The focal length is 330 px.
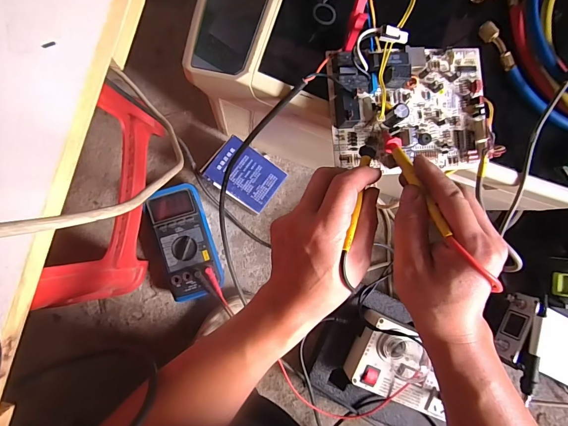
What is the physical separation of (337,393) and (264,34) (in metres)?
0.566

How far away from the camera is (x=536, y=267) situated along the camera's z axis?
0.512m

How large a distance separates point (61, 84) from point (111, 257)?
1.127 ft

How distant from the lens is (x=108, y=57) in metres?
0.178

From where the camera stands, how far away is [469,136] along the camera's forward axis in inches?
13.29

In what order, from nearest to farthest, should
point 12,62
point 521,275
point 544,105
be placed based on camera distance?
point 12,62, point 544,105, point 521,275

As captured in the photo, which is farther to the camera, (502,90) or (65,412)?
(65,412)

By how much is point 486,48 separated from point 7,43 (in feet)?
1.344

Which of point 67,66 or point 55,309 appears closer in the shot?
point 67,66

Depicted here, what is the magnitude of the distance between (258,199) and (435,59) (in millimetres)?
310

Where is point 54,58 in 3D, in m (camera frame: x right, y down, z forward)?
(-0.114, -0.077, 0.162)

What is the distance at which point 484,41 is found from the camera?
0.345m

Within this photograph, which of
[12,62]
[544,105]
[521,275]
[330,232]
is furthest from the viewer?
[521,275]

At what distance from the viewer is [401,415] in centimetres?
58.3

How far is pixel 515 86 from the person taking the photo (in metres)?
0.347

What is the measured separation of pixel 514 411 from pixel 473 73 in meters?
0.311

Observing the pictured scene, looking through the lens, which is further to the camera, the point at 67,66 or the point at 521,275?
the point at 521,275

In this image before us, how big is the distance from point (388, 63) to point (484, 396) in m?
0.286

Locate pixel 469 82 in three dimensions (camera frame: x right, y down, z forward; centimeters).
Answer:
(19.3, -13.6, 33.9)

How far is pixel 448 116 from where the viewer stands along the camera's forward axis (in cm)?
33.8

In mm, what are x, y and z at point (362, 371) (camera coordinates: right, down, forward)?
(129, 262, 537)

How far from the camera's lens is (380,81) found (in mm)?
310

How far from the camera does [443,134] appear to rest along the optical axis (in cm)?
33.7
